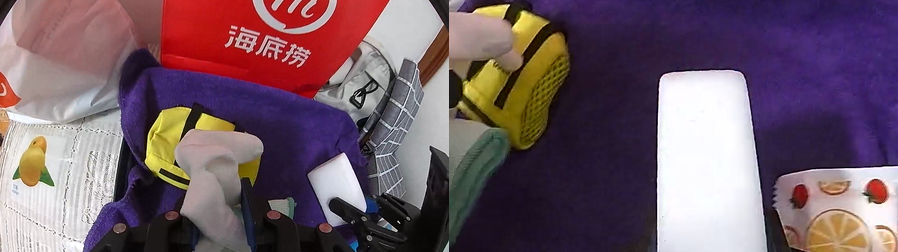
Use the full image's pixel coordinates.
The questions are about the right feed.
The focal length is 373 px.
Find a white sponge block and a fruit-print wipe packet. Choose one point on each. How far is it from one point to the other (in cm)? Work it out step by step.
White sponge block: pixel (707, 191), depth: about 9.9 cm
Fruit-print wipe packet: pixel (849, 233), depth: about 13.5 cm
Offset across the image: about 6.0 cm
Depth offset = 13.5 - 9.9 = 3.6 cm
Straight-line distance = sqrt(offset across the image^2 + depth offset^2) = sqrt(6.0^2 + 3.6^2) = 7.0 cm
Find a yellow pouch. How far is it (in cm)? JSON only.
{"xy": [529, 83], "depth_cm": 17.9}
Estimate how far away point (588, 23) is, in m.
0.23
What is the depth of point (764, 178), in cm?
16.3
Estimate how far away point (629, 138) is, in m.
0.18
